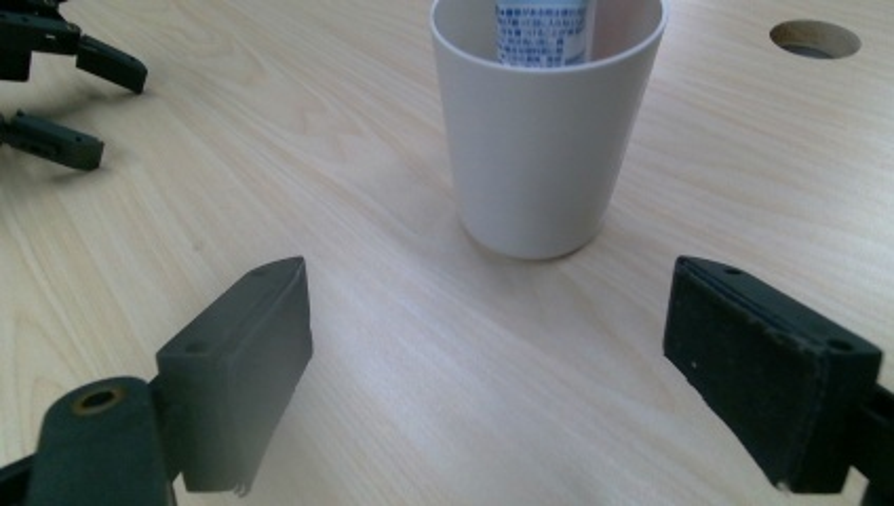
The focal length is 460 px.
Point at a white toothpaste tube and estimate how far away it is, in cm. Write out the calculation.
Position in the image: (545, 26)
Opposite edges: (498, 33), (589, 33)
Size in pixels = 589 - 498 = 91 px
Real size ≈ 2.7 cm
Depth = focal length × real size / size in pixels = 460 × 2.7 / 91 = 13.6 cm
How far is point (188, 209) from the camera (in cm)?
25.1
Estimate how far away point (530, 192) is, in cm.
16.8
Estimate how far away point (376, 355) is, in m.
0.184
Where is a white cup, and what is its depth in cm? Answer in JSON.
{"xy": [538, 121], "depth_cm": 14.1}
